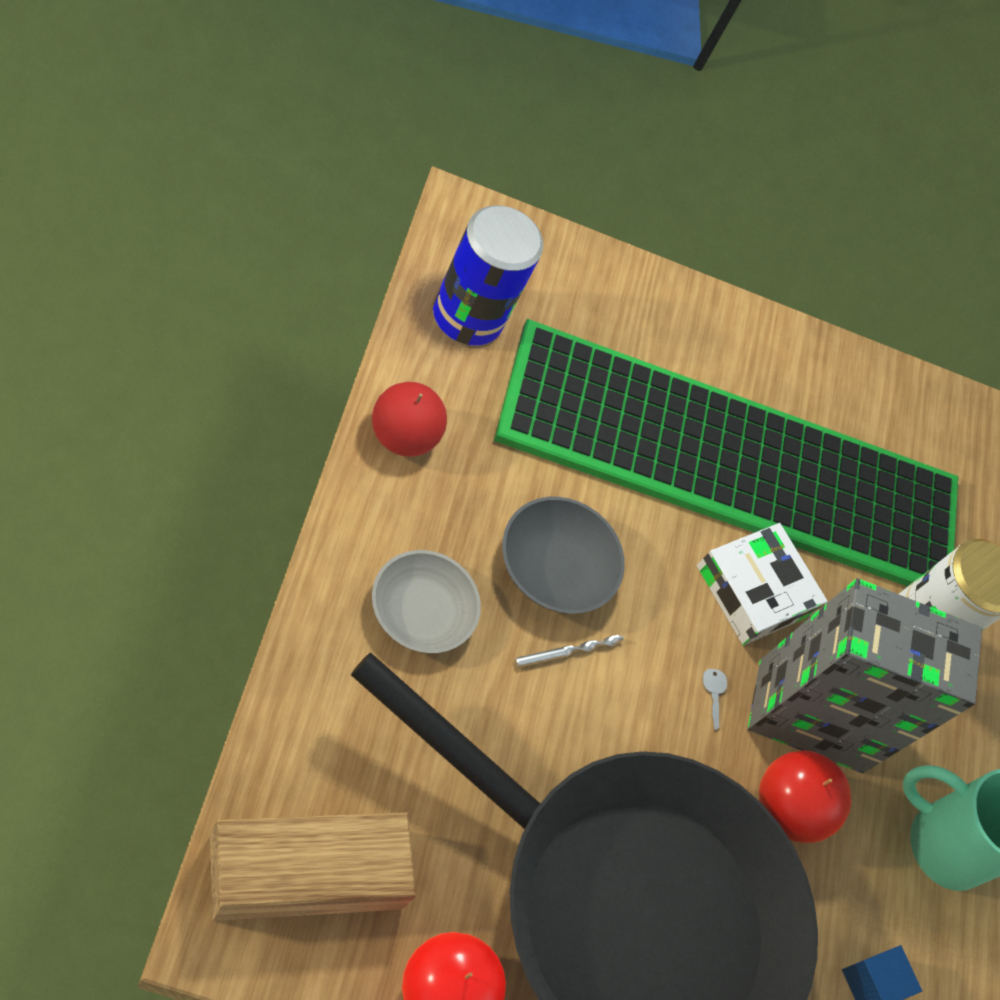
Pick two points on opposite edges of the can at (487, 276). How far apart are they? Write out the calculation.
Physical span ≈ 6.4 cm
Opposite edges: (453, 259), (521, 293)
Span in pixels = √((521 − 453)² + (293 − 259)²) = 76 px
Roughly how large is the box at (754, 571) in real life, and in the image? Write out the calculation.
Physical span ≈ 8.3 cm
Opposite edges: (736, 540), (786, 625)
Span in pixels = √((786 − 736)² + (625 − 540)²) = 99 px
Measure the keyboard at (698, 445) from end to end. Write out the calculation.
Physical span ≈ 43.3 cm
Opposite edges: (510, 379), (954, 536)
Span in pixels = √((954 − 510)² + (536 − 379)²) = 471 px
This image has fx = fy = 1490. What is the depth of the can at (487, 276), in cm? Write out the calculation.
Depth = focal length × physical span / span in pixels = 1490 × 6.4 / 76 = 125.5 cm
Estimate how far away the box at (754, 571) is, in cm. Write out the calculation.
Depth = focal length × physical span / span in pixels = 1490 × 8.3 / 99 = 124.9 cm
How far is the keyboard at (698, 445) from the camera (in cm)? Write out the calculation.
Depth = focal length × physical span / span in pixels = 1490 × 43.3 / 471 = 137.0 cm
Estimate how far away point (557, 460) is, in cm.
128.0
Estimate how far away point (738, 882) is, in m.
1.15
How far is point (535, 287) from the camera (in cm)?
136.9
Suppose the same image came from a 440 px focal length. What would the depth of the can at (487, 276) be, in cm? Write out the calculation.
Depth = focal length × physical span / span in pixels = 440 × 6.4 / 76 = 37.1 cm
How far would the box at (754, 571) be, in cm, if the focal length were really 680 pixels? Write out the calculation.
Depth = focal length × physical span / span in pixels = 680 × 8.3 / 99 = 57.0 cm
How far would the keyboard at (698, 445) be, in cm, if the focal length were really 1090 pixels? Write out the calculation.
Depth = focal length × physical span / span in pixels = 1090 × 43.3 / 471 = 100.2 cm
